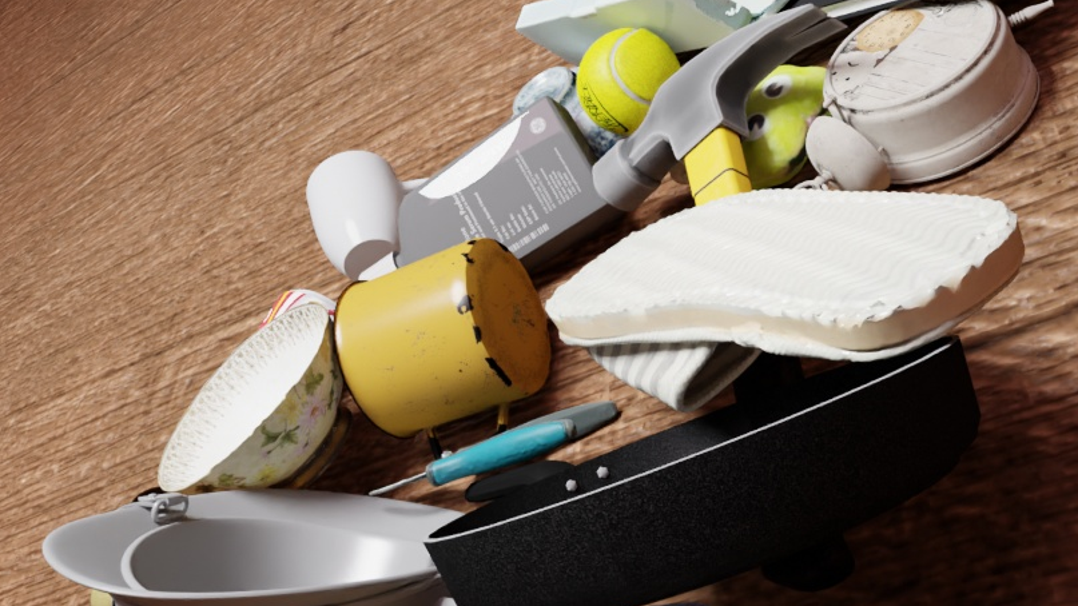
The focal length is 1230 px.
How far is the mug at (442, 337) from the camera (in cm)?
72.4
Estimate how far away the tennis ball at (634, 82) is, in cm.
77.0
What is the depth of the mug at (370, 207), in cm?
91.3
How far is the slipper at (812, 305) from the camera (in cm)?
51.8
